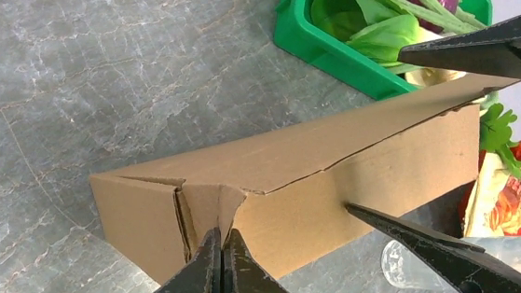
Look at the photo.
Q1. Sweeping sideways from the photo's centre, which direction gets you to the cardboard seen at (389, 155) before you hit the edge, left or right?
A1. Right

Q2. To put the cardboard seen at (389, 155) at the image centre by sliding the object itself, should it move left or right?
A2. Left

